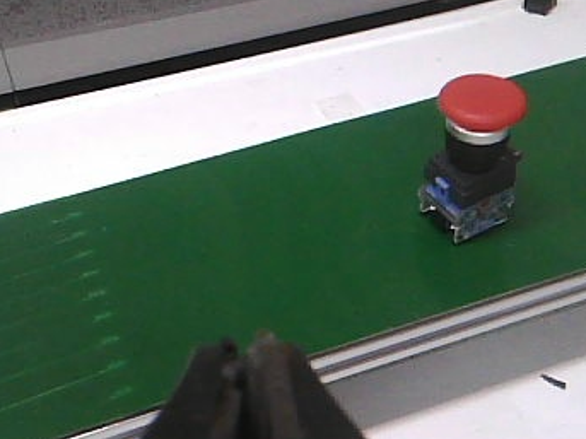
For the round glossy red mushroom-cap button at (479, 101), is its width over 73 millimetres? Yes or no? No
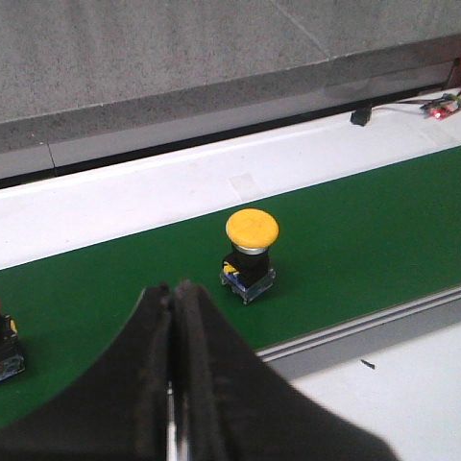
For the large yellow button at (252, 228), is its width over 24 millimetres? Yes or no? Yes
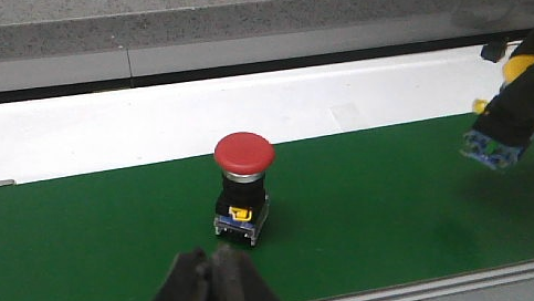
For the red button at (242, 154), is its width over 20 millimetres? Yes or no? Yes
